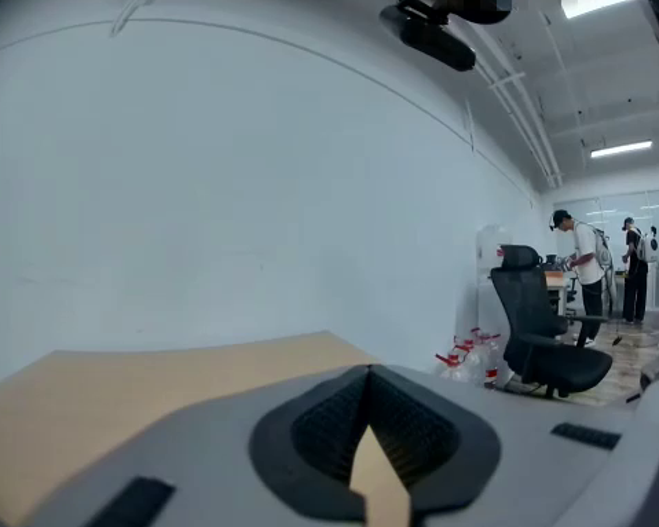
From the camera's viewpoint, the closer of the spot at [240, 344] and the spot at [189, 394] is the spot at [189, 394].
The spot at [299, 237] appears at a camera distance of 73.7 centimeters.
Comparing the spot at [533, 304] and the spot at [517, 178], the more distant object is the spot at [517, 178].
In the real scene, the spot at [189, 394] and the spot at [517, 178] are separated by 372.1 centimeters, point to point.
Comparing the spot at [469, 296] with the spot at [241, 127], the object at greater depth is the spot at [469, 296].
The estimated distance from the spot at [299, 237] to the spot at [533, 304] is 136.2 centimeters.
